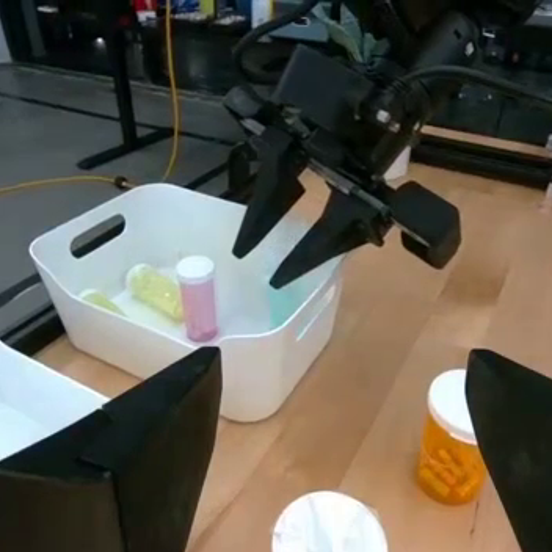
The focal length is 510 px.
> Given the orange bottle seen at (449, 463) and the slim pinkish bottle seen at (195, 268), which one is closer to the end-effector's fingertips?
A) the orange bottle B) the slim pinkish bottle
A
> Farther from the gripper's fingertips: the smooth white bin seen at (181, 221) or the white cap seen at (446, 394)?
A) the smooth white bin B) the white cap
A
